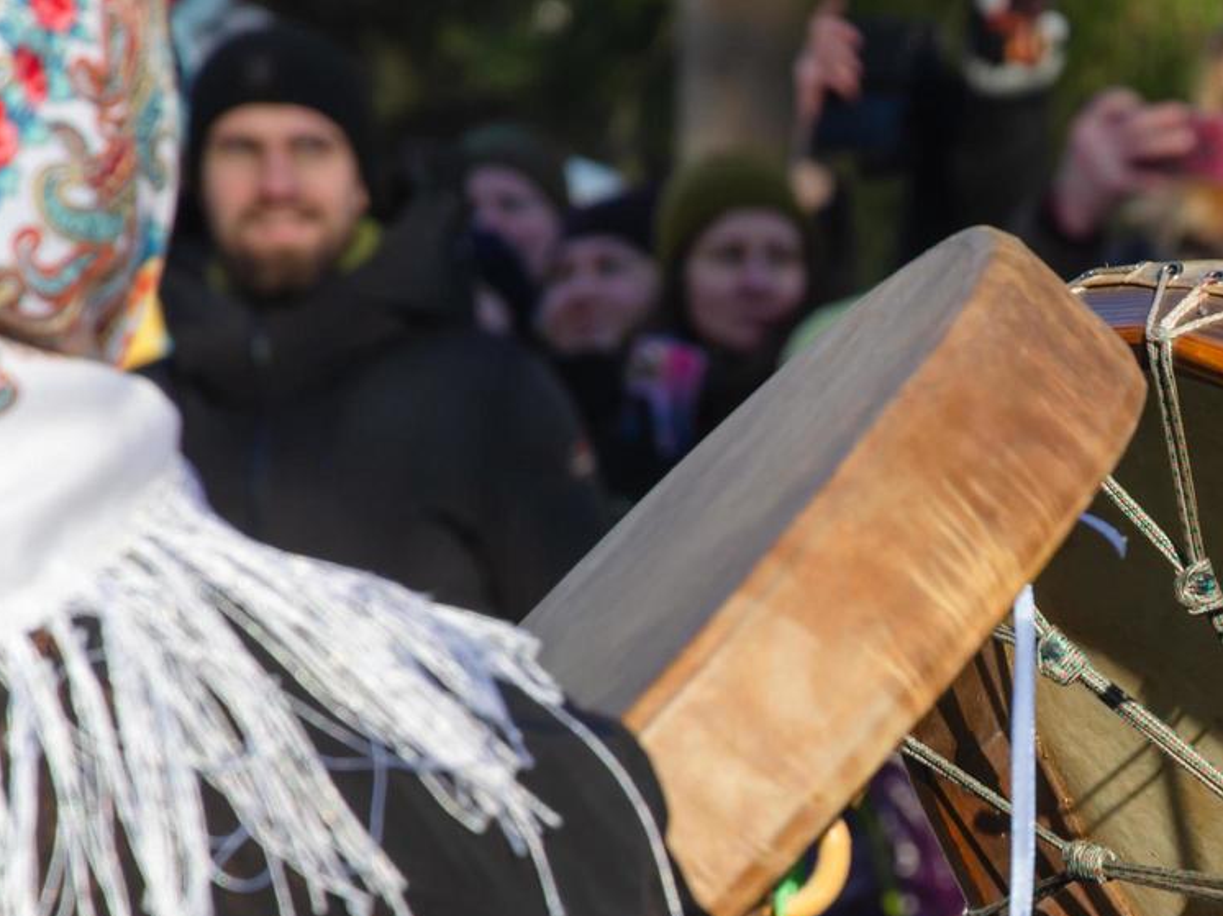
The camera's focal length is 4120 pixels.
<question>Please compare the spot at pixel x=38, y=844 and the green winter hat at x=720, y=199 and say which is nearer to the camera.</question>
<answer>spot at pixel x=38, y=844</answer>
<question>How far is the green winter hat at x=720, y=199 to the spot at pixel x=1022, y=528? Report lengths in cm. Just the number.</question>
<answer>246</answer>
<question>Depth of the spot at pixel x=69, y=176 from the viewer? Report lengths in cm. Just the number.</question>
<answer>219</answer>
<question>What's the distance from my viewpoint to the spot at pixel x=254, y=331? Report lengths in cm. Just the number.</question>
<answer>389</answer>
